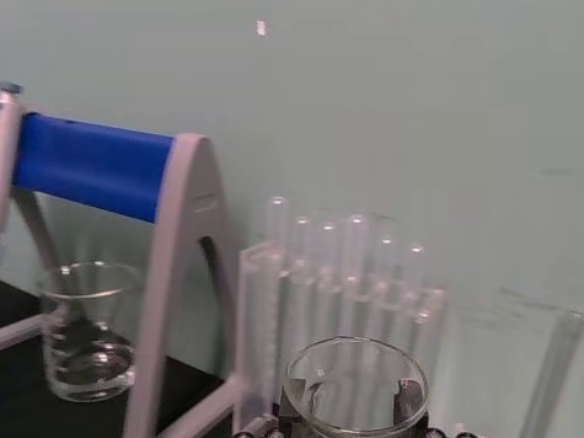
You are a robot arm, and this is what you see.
[request] What's the depth of the spot at (75, 292) in this frame? (Unit: centimetres) Roughly is fine. Tell me briefly.
[reply] Depth: 52 centimeters.
[request] What's the depth of the spot at (525, 278) in this frame? (Unit: centimetres) Roughly is fine. Tell me briefly.
[reply] Depth: 34 centimeters.
[request] What's the depth of the spot at (274, 139) in this frame? (Unit: centimetres) Roughly is fine. Tell me briefly.
[reply] Depth: 43 centimeters.
[request] What's the depth of the spot at (240, 111) in this frame? (Unit: centimetres) Roughly is fine. Tell me briefly.
[reply] Depth: 45 centimeters.
[request] What's the depth of the spot at (224, 105) in this frame? (Unit: centimetres) Roughly is fine. Tell me briefly.
[reply] Depth: 46 centimeters.
[request] What's the depth of the spot at (159, 208) in this frame? (Unit: centimetres) Roughly is fine. Tell me briefly.
[reply] Depth: 37 centimeters.
[request] Where along the depth axis is the spot at (84, 226), counting from the camera? (Unit: centimetres) Roughly is fine. Tell me briefly.
[reply] 62 centimeters.
[request] How far is the spot at (240, 111) away from the spot at (525, 278)? (Unit: centimetres) Roughly is fine. Tell me briefly.
[reply] 28 centimeters or so.
